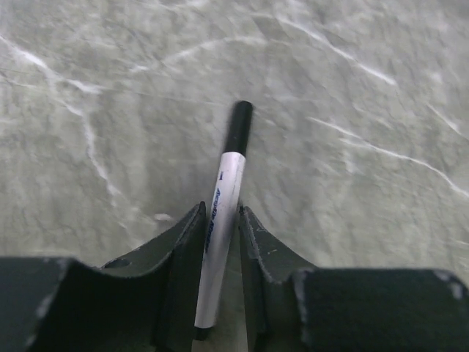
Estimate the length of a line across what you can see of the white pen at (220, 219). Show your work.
True size ≈ 1.3 cm
Opposite edges: (209, 218), (234, 222)
Size in pixels = √((234 − 209)² + (222 − 218)²) = 25 px
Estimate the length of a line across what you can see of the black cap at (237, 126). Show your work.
True size ≈ 1.2 cm
Opposite edges: (229, 125), (249, 129)
Size in pixels = √((249 − 229)² + (129 − 125)²) = 20 px
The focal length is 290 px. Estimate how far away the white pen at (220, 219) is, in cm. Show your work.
Depth = focal length × true size ÷ size in pixels = 290 × 1.3 ÷ 25 = 15.1 cm
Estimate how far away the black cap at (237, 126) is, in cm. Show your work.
Depth = focal length × true size ÷ size in pixels = 290 × 1.2 ÷ 20 = 17.4 cm
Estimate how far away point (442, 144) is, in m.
0.163
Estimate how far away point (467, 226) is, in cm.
15.3
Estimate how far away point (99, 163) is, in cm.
16.1
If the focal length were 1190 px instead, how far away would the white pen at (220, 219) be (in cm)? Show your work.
Depth = focal length × true size ÷ size in pixels = 1190 × 1.3 ÷ 25 = 61.9 cm
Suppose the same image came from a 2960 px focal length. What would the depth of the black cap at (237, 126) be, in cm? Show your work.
Depth = focal length × true size ÷ size in pixels = 2960 × 1.2 ÷ 20 = 177.6 cm
